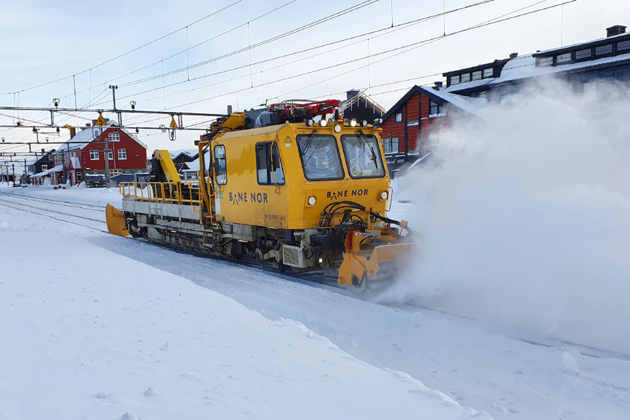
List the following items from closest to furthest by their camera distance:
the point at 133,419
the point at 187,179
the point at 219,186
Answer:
the point at 133,419, the point at 219,186, the point at 187,179

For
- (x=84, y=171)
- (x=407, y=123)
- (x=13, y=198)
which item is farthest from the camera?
(x=84, y=171)

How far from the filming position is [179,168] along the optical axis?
46031mm

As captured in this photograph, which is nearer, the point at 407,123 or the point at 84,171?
the point at 407,123

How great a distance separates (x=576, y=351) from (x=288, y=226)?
4.88 metres

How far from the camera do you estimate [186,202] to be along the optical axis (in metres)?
12.0

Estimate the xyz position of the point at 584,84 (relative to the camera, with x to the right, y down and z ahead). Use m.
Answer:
(14.05, -6.53, 23.89)

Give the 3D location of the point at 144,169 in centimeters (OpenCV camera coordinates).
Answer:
(-2543, -606, 6812)

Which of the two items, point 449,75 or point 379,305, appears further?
point 449,75

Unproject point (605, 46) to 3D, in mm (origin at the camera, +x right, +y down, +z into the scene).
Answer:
(15272, -8618, 24094)

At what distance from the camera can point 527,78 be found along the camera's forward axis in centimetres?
2595

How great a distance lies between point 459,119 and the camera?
26.2 m

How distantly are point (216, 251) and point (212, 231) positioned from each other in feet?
1.66

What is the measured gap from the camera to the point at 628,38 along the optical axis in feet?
75.8

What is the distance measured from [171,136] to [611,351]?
78.9 feet

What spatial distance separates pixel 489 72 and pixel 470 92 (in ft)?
5.97

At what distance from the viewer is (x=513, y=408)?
4.25 meters

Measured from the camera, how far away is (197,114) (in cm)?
2395

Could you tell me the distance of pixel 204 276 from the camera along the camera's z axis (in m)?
9.55

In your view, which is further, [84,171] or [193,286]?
[84,171]

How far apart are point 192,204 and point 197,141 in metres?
1.64

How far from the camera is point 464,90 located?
99.1 ft

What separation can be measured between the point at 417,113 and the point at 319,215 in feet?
81.9
